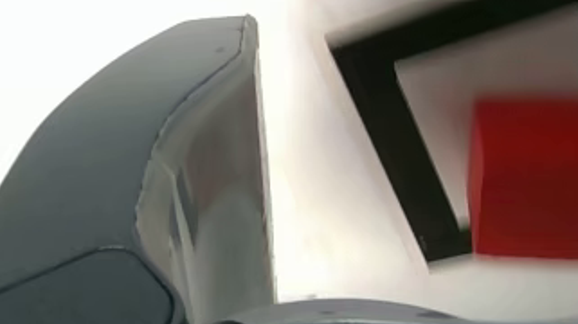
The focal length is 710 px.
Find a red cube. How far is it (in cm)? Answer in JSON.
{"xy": [546, 161], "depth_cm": 20.8}
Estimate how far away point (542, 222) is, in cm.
21.5
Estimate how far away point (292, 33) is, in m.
0.244
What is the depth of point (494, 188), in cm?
21.3
